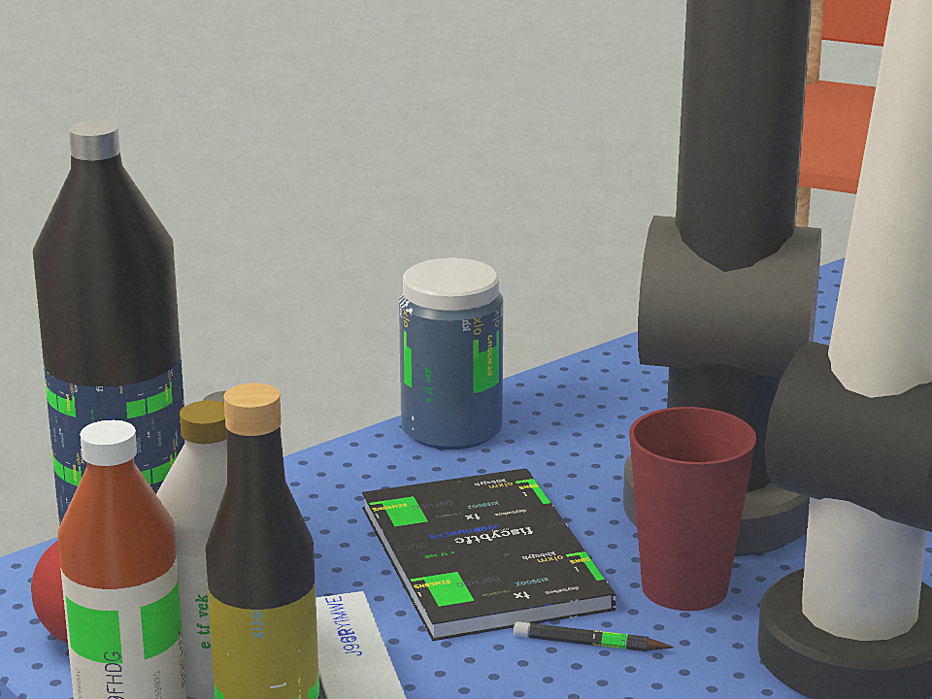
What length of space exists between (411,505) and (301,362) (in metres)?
1.905

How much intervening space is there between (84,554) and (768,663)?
42.7cm

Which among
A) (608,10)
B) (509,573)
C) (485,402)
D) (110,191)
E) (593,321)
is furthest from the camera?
(608,10)

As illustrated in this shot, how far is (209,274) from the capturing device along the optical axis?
3.653 meters

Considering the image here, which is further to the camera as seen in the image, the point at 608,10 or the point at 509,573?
the point at 608,10

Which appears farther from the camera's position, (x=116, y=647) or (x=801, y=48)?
(x=801, y=48)

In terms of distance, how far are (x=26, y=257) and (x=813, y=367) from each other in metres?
2.742

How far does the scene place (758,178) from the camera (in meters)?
1.297

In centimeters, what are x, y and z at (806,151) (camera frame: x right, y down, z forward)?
(48.3, -28.0, 285.8)

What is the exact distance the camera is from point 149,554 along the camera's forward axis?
3.653 feet

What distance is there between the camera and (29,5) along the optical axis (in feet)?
17.591

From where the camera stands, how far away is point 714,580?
1.308 meters

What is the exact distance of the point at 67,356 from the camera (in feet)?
4.144

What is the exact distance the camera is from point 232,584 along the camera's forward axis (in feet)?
3.605

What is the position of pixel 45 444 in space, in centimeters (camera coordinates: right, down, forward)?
(-63.6, 14.3, 304.3)

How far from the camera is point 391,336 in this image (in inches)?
133.93

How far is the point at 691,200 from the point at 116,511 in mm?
444
